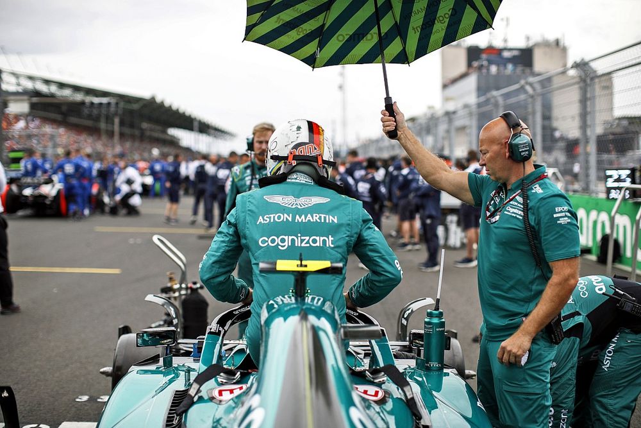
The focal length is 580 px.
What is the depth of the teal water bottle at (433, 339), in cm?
293.2
